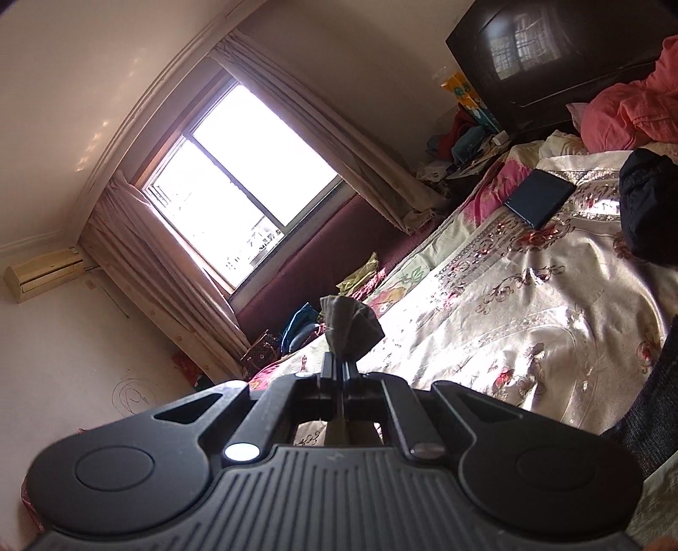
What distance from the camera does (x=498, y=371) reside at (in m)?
0.433

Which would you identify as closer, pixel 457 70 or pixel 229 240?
pixel 457 70

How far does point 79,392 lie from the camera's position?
1477 mm

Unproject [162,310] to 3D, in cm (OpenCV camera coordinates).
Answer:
(-139.8, 20.3, 229.9)

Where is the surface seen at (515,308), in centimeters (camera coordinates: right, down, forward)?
(32.5, 4.1, 50.3)

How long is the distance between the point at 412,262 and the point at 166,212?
2215 mm

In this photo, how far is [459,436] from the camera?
0.064m

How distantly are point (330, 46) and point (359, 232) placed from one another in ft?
4.597

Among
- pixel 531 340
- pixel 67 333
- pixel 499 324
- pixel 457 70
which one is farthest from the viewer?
pixel 67 333

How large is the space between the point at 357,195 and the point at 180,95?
1.633 metres

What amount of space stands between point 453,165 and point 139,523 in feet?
6.230

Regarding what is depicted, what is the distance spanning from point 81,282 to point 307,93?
7.648ft

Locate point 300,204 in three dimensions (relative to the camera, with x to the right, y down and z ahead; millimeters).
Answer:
(-261, -624, 2389)

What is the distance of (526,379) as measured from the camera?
37.3 cm

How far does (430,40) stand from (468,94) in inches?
13.40

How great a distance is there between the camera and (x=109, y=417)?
5.156ft

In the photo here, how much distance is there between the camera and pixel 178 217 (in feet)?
7.981

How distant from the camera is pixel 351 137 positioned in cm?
190.5

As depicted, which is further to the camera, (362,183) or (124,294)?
(124,294)

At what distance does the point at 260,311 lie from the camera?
2.312 metres

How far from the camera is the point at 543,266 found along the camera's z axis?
50.1cm

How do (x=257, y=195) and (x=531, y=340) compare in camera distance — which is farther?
(x=257, y=195)

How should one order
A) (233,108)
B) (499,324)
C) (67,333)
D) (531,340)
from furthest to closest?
(233,108), (67,333), (499,324), (531,340)
